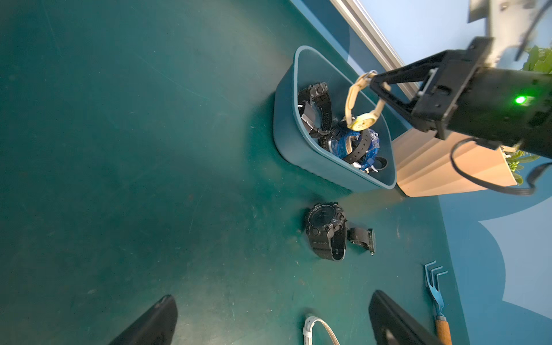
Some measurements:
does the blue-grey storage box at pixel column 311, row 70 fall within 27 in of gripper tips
Yes.
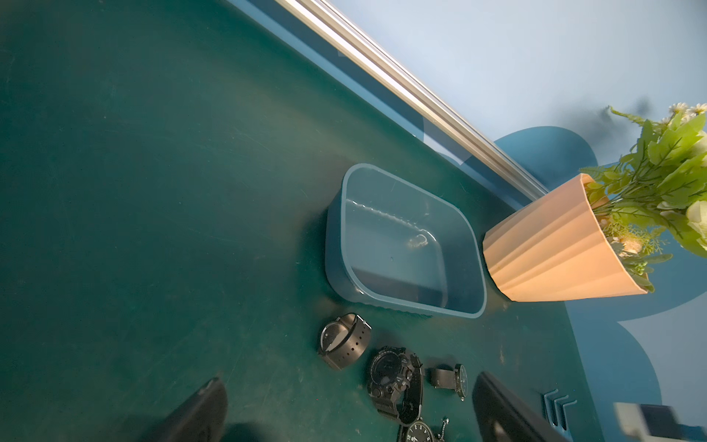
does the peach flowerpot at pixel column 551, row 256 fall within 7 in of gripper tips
No.
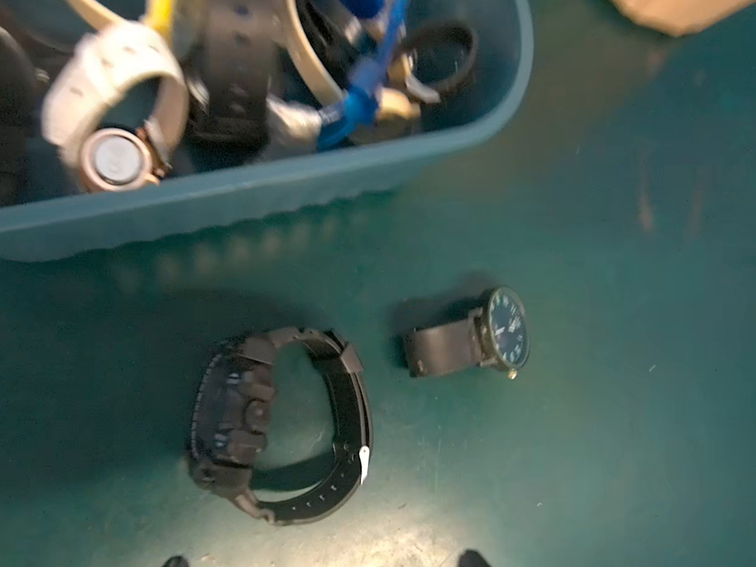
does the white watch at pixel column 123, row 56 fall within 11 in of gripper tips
Yes.
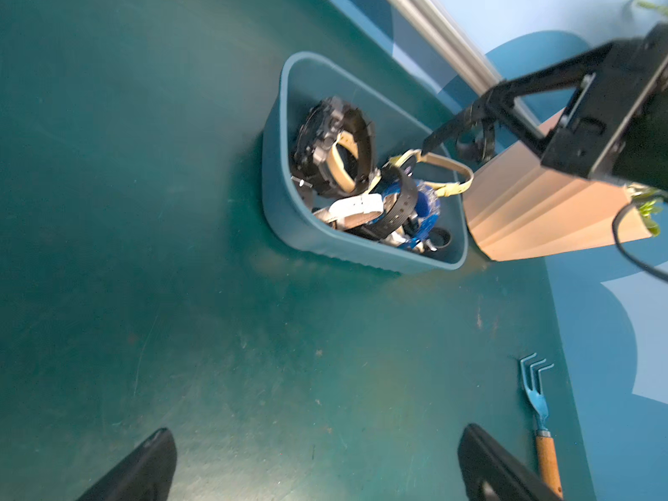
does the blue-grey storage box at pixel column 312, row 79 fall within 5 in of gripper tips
No.
